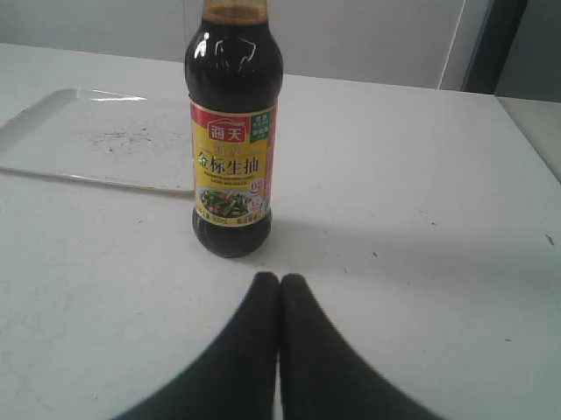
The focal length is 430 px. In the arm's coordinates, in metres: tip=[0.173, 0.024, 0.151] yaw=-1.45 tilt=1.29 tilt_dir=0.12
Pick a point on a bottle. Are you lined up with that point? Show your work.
Bottle: pixel (232, 59)
Spot straight below the gripper: below the image
Error right in the image ≈ -0.027 m
Error up in the image ≈ 0.169 m
Image right, in the arm's axes = (cos(yaw), sin(yaw)) = (cos(-1.45), sin(-1.45)) = (0.121, -0.993)
Image up, in the arm's axes = (-sin(yaw), cos(yaw)) = (0.993, 0.121)
Move = error right · image right + error up · image up = -0.027 · (0.121, -0.993) + 0.169 · (0.993, 0.121) = (0.165, 0.047) m
Target = tip + move = (0.173, 0.024) + (0.165, 0.047) = (0.338, 0.071) m
Distance to move = √(0.165² + 0.047²) = 0.172 m
Lined up (within 0.02 m)? 0.172 ≥ 0.02, so no
